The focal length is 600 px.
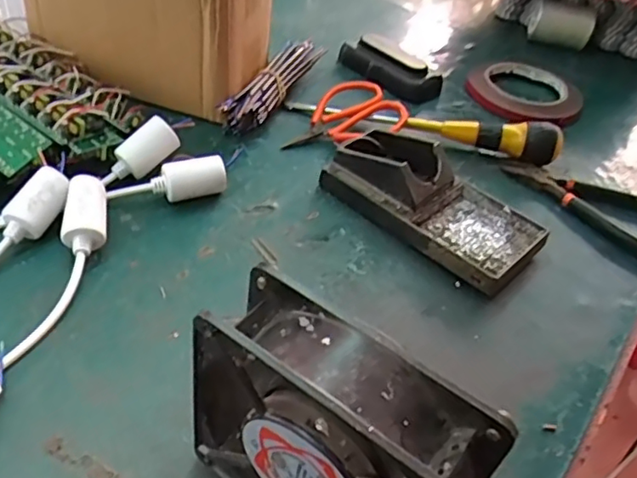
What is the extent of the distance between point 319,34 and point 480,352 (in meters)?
0.433

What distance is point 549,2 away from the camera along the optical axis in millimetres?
709

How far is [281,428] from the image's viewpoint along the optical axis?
0.235 meters

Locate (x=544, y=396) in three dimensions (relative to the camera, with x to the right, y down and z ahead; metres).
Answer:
(0.135, 0.095, 0.369)

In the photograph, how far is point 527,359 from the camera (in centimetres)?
38.8

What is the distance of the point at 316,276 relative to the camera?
1.366 ft

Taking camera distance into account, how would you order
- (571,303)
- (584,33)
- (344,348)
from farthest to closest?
(584,33), (571,303), (344,348)

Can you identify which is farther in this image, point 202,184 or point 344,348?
point 202,184

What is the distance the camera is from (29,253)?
39.2 cm

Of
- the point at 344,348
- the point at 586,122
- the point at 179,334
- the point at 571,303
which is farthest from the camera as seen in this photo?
the point at 586,122

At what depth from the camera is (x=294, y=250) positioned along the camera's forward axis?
16.85 inches

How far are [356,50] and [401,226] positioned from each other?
0.862 feet

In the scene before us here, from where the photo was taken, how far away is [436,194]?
0.461 meters

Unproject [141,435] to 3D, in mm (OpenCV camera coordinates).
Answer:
(-93, 103, 313)

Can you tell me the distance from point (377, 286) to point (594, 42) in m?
0.513

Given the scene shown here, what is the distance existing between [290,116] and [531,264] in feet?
0.805

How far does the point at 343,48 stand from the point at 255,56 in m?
0.124

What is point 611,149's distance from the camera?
1.911ft

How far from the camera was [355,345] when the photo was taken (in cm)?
22.9

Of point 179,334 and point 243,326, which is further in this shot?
point 179,334

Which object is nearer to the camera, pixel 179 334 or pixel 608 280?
pixel 179 334

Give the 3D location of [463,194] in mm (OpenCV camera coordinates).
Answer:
(115, -35, 486)

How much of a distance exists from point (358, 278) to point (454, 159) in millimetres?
179
